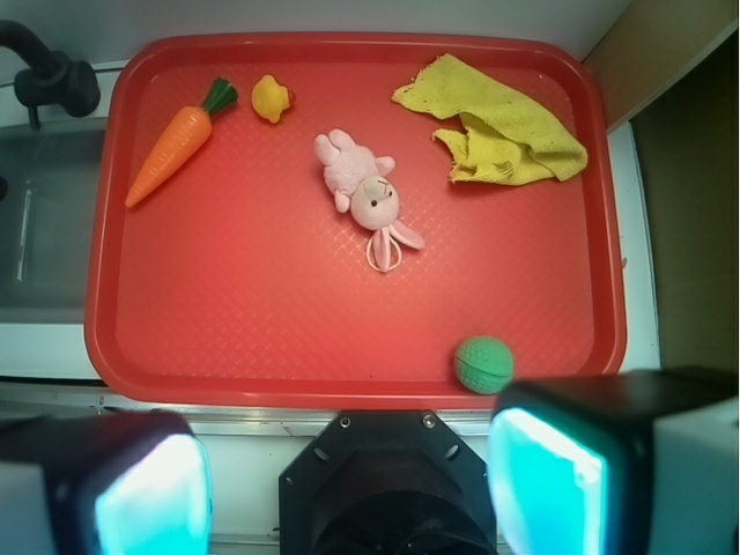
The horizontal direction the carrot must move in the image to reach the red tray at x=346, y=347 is right.
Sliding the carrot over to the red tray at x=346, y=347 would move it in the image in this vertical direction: down.
